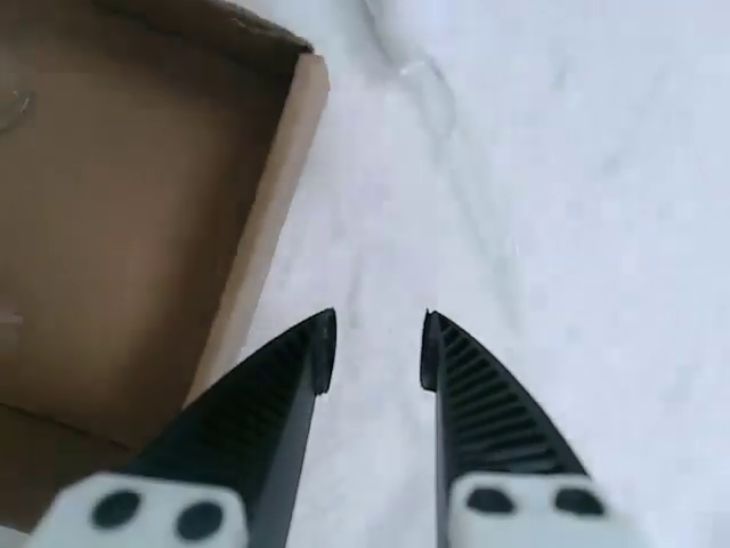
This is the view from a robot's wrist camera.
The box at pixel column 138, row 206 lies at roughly 186 mm from the camera.
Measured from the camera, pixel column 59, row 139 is 181 mm away.
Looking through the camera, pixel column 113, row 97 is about 180 mm away.
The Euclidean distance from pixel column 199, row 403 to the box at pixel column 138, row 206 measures 111 mm.
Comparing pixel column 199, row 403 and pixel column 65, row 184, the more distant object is pixel column 65, row 184.
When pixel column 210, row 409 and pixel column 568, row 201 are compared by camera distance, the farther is pixel column 568, row 201.
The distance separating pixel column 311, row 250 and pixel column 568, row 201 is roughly 97 mm.
